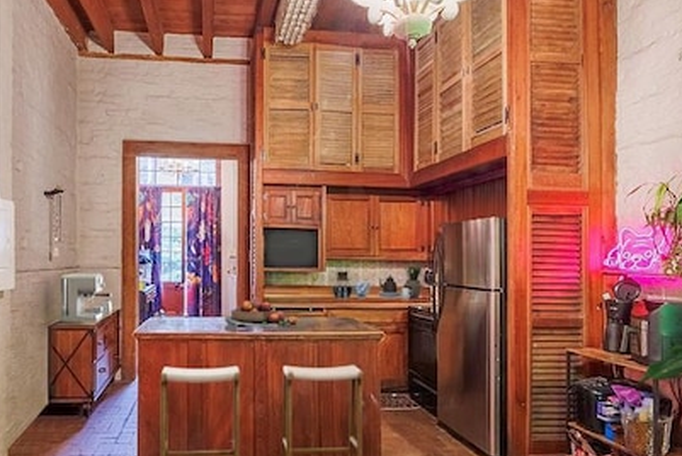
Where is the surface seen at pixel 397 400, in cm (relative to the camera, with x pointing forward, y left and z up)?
(540, -51, -159)

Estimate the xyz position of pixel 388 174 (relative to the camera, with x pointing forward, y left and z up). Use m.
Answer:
(5.81, -0.45, 0.50)

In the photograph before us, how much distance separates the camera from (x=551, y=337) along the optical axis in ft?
12.3

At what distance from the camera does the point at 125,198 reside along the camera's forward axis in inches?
240

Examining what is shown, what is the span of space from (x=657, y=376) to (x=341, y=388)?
184 centimetres

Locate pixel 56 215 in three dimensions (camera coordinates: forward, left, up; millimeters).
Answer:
(5142, 2504, 108)

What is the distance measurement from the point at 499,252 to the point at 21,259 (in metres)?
3.34

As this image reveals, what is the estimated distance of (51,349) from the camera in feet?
15.3

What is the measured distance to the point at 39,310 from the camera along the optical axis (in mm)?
4557

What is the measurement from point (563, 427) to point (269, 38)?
163 inches

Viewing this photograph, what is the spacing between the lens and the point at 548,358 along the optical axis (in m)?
3.72

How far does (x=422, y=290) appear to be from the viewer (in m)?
6.16

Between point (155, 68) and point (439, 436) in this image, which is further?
point (155, 68)

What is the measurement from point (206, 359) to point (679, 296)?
8.87 feet

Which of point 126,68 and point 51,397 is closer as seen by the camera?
point 51,397

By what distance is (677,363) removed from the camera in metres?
2.31

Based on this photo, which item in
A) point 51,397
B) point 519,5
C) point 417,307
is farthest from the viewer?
point 417,307

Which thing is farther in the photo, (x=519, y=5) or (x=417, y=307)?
(x=417, y=307)

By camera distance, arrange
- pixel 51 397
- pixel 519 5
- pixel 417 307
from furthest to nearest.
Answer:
pixel 417 307
pixel 51 397
pixel 519 5

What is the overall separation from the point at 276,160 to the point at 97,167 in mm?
1939

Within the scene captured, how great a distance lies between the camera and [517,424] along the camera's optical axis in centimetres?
367

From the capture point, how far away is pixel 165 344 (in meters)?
3.47

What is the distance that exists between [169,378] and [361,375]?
1065 mm
